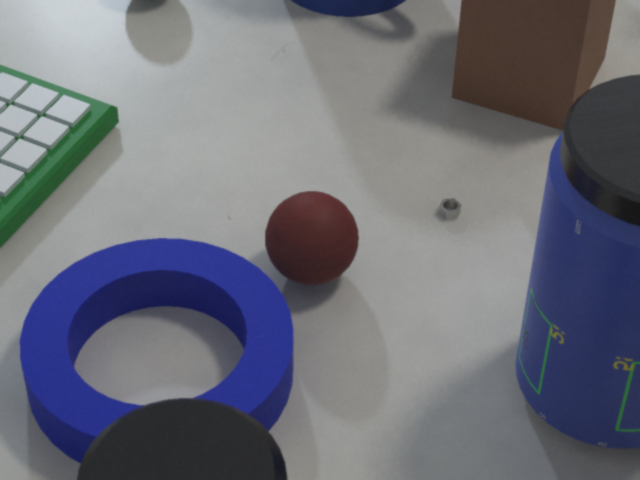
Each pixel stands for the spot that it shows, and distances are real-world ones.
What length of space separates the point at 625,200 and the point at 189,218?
0.255m

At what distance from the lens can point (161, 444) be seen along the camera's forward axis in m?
0.472

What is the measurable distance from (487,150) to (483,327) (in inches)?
4.71

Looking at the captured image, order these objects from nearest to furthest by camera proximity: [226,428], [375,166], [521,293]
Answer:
[226,428], [521,293], [375,166]

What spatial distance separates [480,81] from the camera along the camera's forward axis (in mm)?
768

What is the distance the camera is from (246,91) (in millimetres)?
785

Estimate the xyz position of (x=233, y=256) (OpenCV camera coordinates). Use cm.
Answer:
(-3.9, 0.7, 66.7)

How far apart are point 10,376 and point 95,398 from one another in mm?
58

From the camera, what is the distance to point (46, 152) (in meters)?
0.727

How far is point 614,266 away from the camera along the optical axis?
547mm

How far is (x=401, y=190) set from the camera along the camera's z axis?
73.4 cm

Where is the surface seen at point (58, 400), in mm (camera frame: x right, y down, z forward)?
(-106, 65, 608)

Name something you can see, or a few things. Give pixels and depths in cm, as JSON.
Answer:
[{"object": "ball", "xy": [311, 238], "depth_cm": 65.8}, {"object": "nut", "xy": [452, 205], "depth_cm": 72.4}]

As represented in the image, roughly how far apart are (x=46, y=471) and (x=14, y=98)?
22.4 centimetres

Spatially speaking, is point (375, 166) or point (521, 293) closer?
point (521, 293)

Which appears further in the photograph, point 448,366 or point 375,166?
point 375,166

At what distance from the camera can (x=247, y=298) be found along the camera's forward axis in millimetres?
649

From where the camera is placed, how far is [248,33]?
0.820 meters
